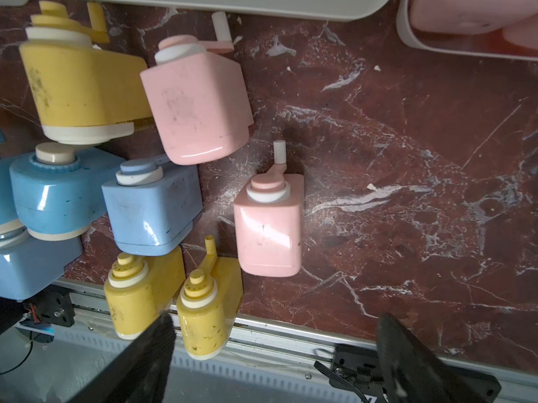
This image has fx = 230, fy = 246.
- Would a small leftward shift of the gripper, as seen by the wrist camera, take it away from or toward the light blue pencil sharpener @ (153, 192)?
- toward
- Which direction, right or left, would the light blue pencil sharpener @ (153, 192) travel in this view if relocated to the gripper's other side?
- right
